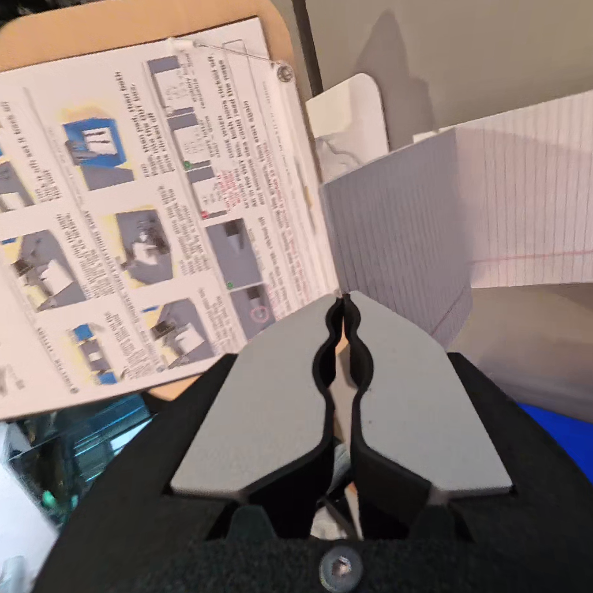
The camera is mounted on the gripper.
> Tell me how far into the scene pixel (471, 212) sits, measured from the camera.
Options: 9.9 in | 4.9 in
9.9 in
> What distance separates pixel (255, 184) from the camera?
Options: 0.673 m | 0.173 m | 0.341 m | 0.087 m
0.341 m
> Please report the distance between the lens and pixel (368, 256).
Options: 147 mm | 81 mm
147 mm
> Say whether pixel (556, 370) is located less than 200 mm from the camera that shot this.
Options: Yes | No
No
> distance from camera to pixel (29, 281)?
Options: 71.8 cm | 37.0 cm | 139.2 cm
37.0 cm
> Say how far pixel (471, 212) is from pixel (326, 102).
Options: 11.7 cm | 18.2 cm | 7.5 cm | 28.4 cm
28.4 cm
